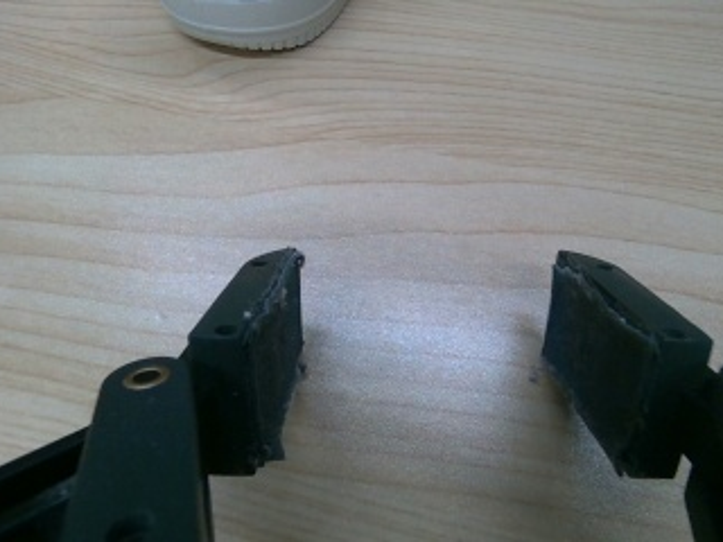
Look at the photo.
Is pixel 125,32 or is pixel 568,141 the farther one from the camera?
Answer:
Pixel 125,32
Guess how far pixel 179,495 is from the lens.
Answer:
4.6 cm
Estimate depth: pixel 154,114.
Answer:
14.7 cm
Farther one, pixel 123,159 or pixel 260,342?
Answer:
Pixel 123,159
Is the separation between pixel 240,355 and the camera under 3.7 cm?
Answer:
No
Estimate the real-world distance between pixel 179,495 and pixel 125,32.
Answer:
16.8 cm
